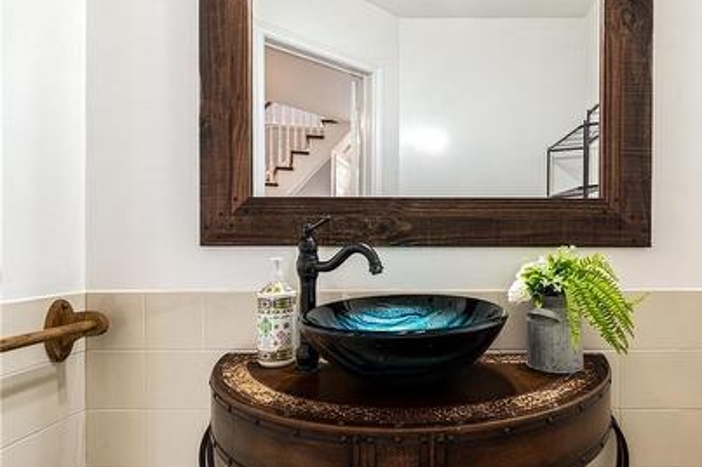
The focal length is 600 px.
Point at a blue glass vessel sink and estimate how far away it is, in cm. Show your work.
Position in the image: (403, 335)
Edge pixels: (303, 337), (500, 330)
Span in pixels = sqrt((500 - 303)^2 + (337 - 330)^2) = 197 px
Real span: about 35.9 cm
Depth = focal length * real span / span in pixels = 600 * 35.9 / 197 = 109.3 cm
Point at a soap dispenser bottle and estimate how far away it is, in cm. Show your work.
Position in the image: (276, 321)
Edge pixels: (276, 366), (277, 258)
Span in pixels = sqrt((277 - 276)^2 + (366 - 258)^2) = 108 px
Real span: about 23.3 cm
Depth = focal length * real span / span in pixels = 600 * 23.3 / 108 = 129.4 cm
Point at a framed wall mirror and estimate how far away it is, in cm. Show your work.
Position in the image: (427, 100)
Edge pixels: (201, 100), (650, 100)
Span in pixels = 650 - 201 = 449 px
Real span: about 107.0 cm
Depth = focal length * real span / span in pixels = 600 * 107.0 / 449 = 143.0 cm
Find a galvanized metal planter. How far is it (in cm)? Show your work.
Position in the image: (551, 338)
Edge pixels: (544, 298), (560, 373)
Span in pixels = sqrt((560 - 544)^2 + (373 - 298)^2) = 77 px
Real span: about 16.1 cm
Depth = focal length * real span / span in pixels = 600 * 16.1 / 77 = 125.5 cm
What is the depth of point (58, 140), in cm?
136.2
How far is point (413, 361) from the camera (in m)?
1.075
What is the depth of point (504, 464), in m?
1.025
